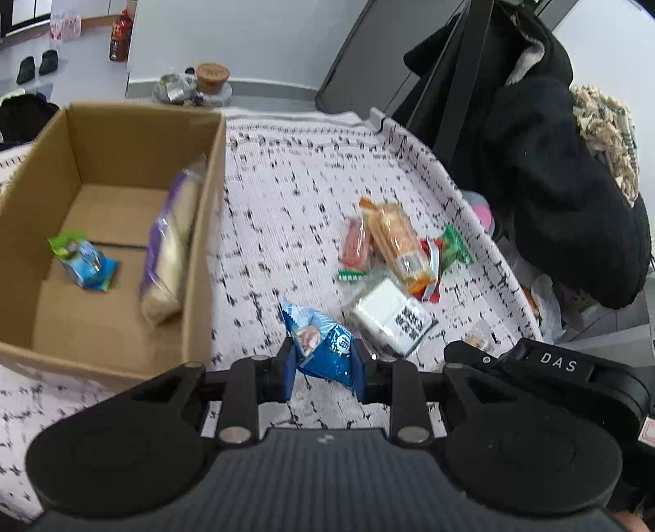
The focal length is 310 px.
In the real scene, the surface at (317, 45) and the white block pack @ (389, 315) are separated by 134.0 cm, point to point.
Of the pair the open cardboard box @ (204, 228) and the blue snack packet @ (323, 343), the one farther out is the open cardboard box.
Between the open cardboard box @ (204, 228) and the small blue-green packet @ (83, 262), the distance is 11.4 cm.
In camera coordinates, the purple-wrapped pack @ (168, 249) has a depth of 18.4 cm.
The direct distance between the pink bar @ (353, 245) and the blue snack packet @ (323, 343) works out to 17.1 cm.
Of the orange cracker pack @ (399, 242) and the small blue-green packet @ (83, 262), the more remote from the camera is the orange cracker pack.
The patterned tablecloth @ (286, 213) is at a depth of 30.6 cm.
